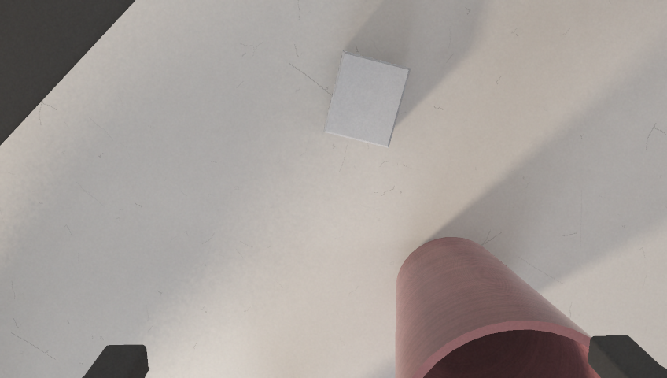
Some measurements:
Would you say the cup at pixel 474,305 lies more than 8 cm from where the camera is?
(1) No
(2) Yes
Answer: (2)
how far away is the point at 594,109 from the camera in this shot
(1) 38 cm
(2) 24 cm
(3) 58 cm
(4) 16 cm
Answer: (2)
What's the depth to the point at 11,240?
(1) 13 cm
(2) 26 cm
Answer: (2)
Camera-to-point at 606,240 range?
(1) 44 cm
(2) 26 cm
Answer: (2)
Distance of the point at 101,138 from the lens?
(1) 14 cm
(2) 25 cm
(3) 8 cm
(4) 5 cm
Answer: (2)
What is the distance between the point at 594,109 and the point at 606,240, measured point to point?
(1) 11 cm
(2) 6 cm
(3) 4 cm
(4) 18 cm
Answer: (2)
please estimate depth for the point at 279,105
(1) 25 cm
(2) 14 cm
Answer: (1)
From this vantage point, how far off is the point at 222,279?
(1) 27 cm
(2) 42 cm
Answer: (1)
